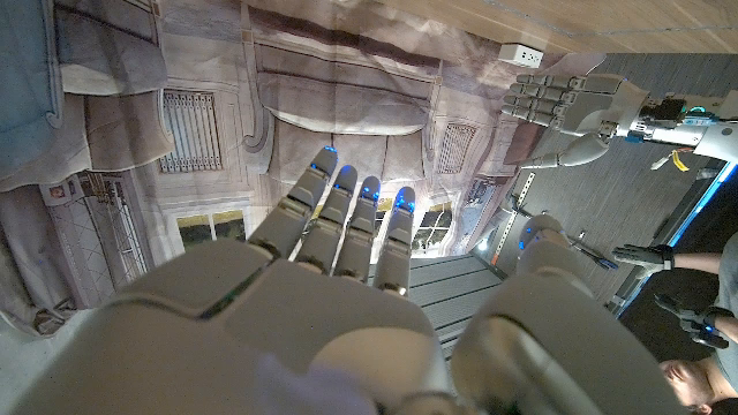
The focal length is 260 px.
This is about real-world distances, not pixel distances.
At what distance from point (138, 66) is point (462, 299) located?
7.406 feet

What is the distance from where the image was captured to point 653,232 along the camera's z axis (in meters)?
1.528

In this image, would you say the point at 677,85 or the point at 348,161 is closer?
the point at 348,161

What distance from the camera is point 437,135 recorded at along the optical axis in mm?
969

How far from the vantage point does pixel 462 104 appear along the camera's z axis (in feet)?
3.154

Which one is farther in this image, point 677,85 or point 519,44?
point 677,85

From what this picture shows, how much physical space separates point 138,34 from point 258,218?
0.473 m

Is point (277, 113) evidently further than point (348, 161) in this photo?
No

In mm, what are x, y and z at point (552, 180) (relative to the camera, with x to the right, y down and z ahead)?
(1434, -268, 2062)

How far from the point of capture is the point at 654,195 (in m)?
1.517

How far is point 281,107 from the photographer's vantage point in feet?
2.136

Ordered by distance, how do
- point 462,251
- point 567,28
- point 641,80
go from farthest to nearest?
point 641,80, point 462,251, point 567,28

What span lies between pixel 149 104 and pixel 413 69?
70.3 cm

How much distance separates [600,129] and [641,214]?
1703mm

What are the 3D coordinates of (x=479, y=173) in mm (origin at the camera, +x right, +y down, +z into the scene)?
(473, -179, 1155)

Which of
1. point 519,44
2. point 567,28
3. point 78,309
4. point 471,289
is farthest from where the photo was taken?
point 471,289

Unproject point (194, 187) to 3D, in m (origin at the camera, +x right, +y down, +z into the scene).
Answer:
(-0.489, -0.074, 0.704)

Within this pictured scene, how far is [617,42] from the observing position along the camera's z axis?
638 mm

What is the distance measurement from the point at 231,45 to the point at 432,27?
22.23 inches

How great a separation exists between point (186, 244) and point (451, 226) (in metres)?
1.034

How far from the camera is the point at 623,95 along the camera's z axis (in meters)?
0.398

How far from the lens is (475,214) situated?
4.211ft

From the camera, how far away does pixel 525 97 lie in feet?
1.666
